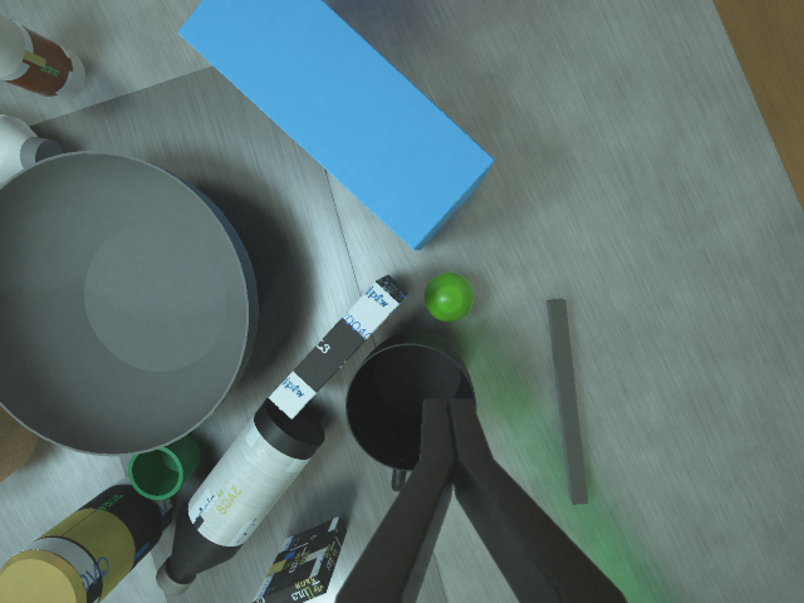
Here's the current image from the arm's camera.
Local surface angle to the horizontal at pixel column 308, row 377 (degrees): 0
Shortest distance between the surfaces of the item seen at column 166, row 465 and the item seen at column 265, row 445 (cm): 1.2
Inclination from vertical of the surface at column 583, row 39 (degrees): 90
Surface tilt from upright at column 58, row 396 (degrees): 27
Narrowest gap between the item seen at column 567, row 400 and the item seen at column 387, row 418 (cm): 7.5
